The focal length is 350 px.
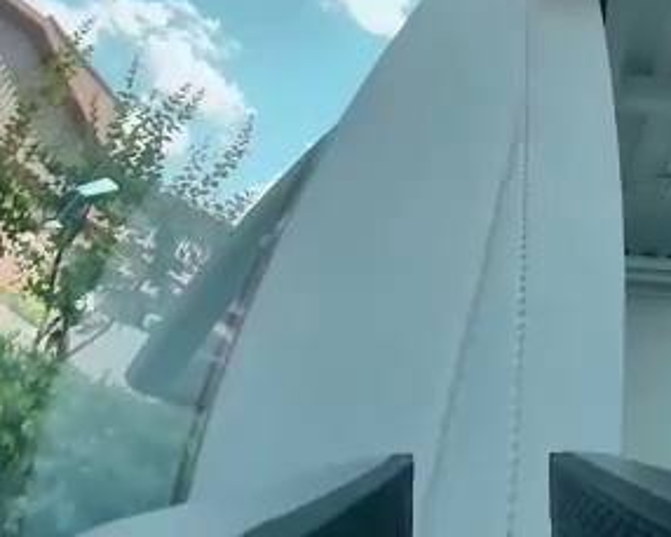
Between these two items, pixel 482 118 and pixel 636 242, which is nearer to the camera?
pixel 482 118

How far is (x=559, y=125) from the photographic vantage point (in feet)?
1.042

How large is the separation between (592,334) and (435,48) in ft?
1.600

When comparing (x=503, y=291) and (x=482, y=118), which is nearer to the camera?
(x=503, y=291)

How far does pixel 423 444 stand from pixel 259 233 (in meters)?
0.279

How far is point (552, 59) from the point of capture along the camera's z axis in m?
0.380

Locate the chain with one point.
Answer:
(514, 399)

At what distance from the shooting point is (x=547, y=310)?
9.18 inches

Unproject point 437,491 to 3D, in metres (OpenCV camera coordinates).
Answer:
(0.061, 0.156, 0.213)

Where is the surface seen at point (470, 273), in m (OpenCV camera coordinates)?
(0.111, 0.003, 0.280)

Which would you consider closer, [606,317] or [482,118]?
[606,317]

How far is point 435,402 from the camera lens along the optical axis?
244 millimetres

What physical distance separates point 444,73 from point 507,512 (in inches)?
20.06

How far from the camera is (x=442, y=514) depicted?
205 mm

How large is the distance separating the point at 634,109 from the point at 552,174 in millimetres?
1520

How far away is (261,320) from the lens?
1.165 ft

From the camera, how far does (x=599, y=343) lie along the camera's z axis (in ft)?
0.662

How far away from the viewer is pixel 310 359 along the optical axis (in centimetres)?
31.0
